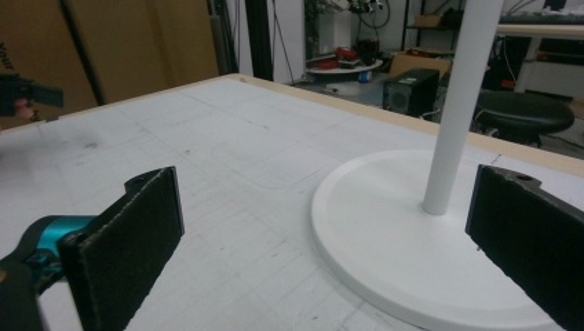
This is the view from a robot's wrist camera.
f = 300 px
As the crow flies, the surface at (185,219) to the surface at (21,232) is 6.0 inches.
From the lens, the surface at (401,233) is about 8.5 inches away.
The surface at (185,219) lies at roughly 10.6 inches from the camera.
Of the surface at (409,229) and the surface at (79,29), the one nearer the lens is the surface at (409,229).
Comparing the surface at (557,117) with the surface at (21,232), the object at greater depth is the surface at (557,117).
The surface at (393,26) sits 114.8 inches from the camera.
